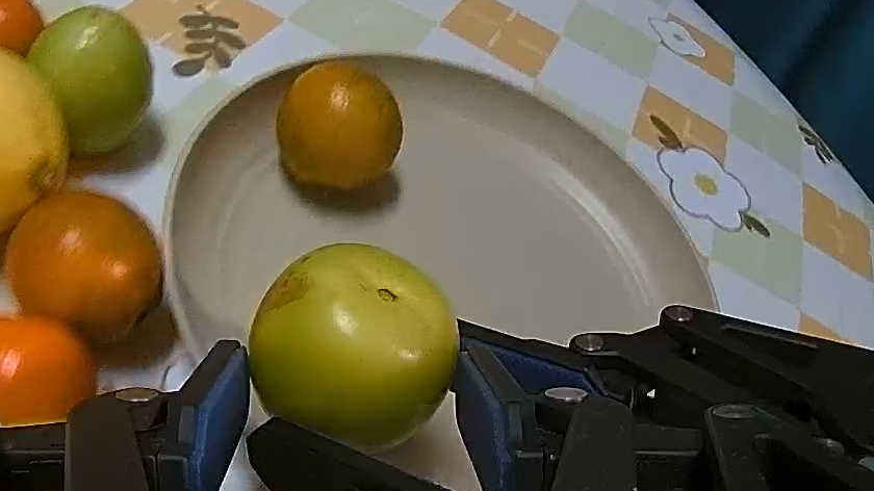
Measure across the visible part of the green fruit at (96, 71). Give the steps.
Physical size ≈ 4.6 cm
Edges: (68, 12), (129, 138)
Size in pixels = √((129 - 68)² + (138 - 12)²) = 140 px
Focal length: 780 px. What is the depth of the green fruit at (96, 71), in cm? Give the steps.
Distance = focal length · physical size / size in pixels = 780 · 4.6 / 140 = 25.6 cm
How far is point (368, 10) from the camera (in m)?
0.372
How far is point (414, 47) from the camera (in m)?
0.363
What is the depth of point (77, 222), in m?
0.195
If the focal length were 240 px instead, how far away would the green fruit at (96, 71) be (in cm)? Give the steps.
Distance = focal length · physical size / size in pixels = 240 · 4.6 / 140 = 7.9 cm
